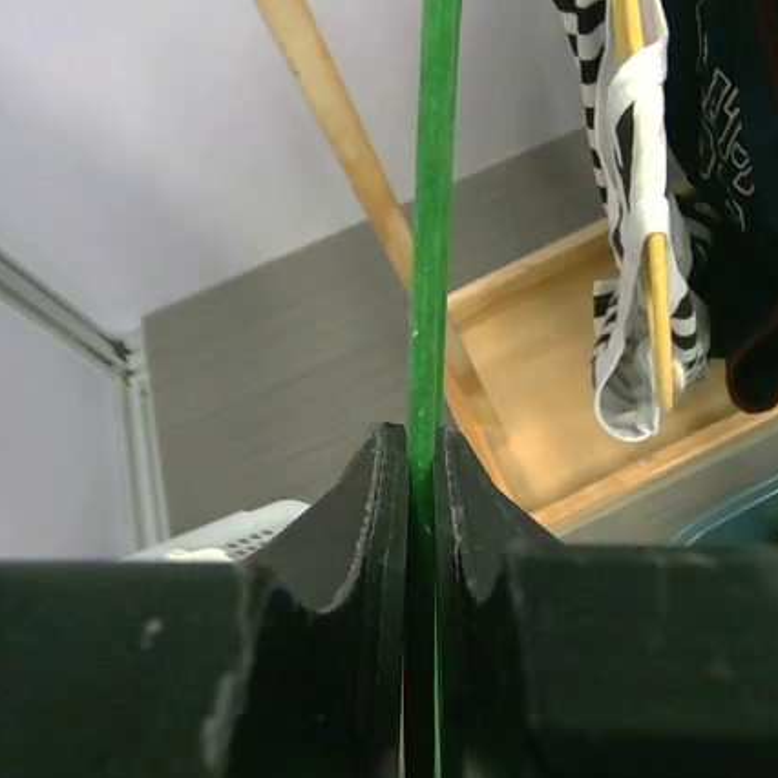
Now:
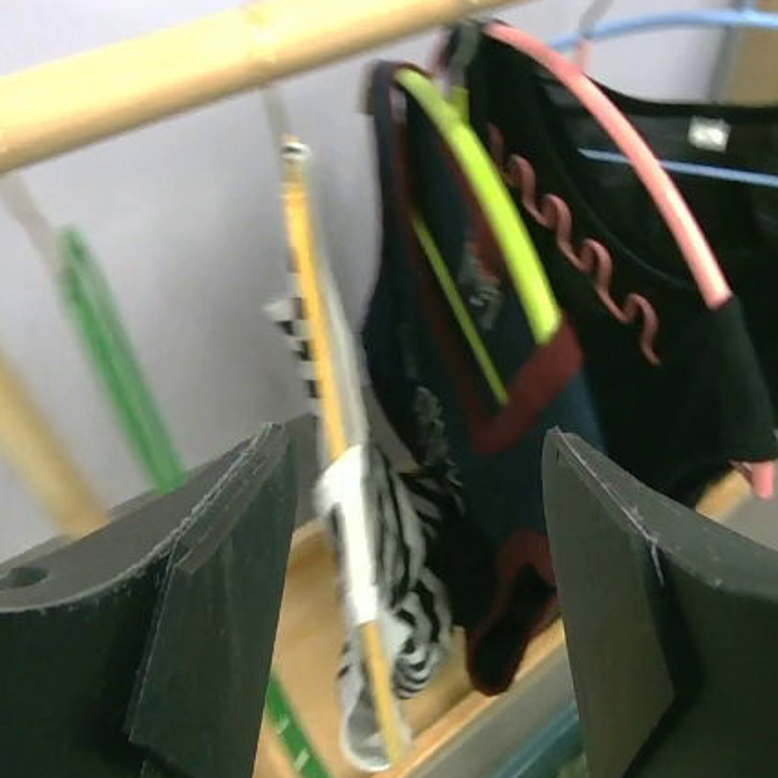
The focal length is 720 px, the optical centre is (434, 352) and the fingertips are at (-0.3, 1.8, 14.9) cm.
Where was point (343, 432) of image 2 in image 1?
[643, 28]
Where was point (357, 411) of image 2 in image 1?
[660, 8]
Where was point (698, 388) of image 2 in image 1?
out of view
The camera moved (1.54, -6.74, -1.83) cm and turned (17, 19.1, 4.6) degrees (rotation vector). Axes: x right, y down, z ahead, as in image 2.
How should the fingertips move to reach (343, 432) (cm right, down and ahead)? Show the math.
Match in image 1: (643, 28)
Lens distortion: small
Corrected for the turn = (643, 28) rotated by (-17, -19.1, -4.6) degrees = (374, 264)
Disparity in y = 264 - 432 = -168 px
Pixels from centre = 264 - 352 = -88 px
Depth = (focal length * move down - pixels from centre * move ahead) / disparity = (720 * (-6.74) - (-88) * (-1.83)) / (-168) = (-4852.8 - 161.04) / (-168) = -5013.84 / (-168) = 29.8 cm
Right of the camera = (x - centre x) * depth / focal length = (343 - 434) * 29.8 / 720 = -3.8 cm
Down from the camera = (y - centre y) * depth / focal length = (432 - 352) * 29.8 / 720 = 3.3 cm
From the fingertips = (right, down, depth) - fingertips = (-3.8, 3.3, 29.8) - (-0.3, 1.8, 14.9) = (-3.5, 1.5, 14.9) cm
Between the fingers? no
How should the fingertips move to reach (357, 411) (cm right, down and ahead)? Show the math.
Match in image 1: (660, 8)
Lens distortion: small
Corrected for the turn = (660, 8) rotated by (-17, -19.1, -4.6) degrees = (387, 248)
Disparity in y = 248 - 411 = -163 px
Pixels from centre = 248 - 352 = -104 px
Depth = (focal length * move down - pixels from centre * move ahead) / disparity = (720 * (-6.74) - (-104) * (-1.83)) / (-163) = (-4852.8 - 190.32) / (-163) = -5043.12 / (-163) = 30.9 cm
Right of the camera = (x - centre x) * depth / focal length = (357 - 434) * 30.9 / 720 = -3.3 cm
Down from the camera = (y - centre y) * depth / focal length = (411 - 352) * 30.9 / 720 = 2.5 cm
From the fingertips = (right, down, depth) - fingertips = (-3.3, 2.5, 30.9) - (-0.3, 1.8, 14.9) = (-3.0, 0.7, 16.0) cm
Between the fingers? no
